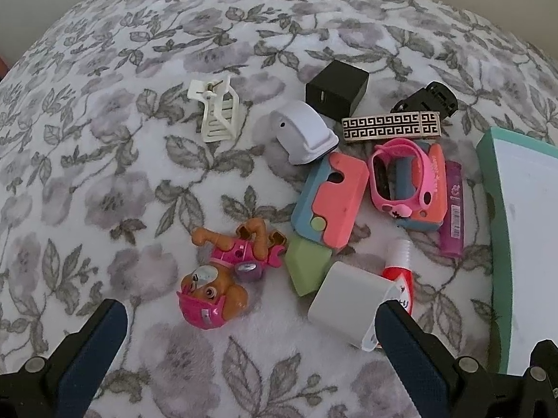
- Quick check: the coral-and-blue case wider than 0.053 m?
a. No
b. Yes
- a. No
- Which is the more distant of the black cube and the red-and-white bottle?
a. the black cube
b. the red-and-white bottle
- a. the black cube
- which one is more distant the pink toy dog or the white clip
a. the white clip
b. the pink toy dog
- a. the white clip
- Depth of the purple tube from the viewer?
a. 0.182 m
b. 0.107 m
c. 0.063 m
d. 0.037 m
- a. 0.182 m
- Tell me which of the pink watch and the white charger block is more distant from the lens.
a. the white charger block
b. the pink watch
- b. the pink watch
